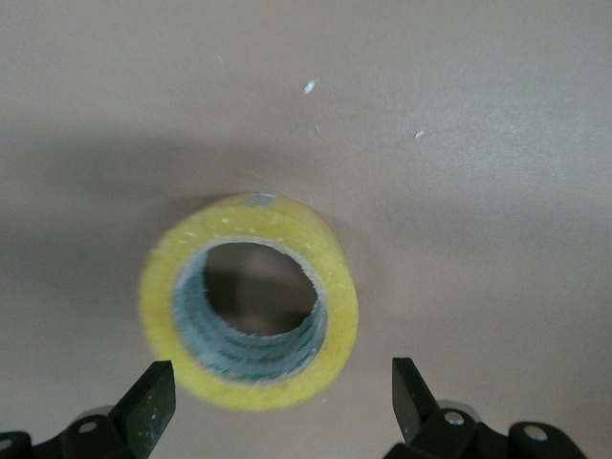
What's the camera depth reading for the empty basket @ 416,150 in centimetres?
I can't spot any empty basket.
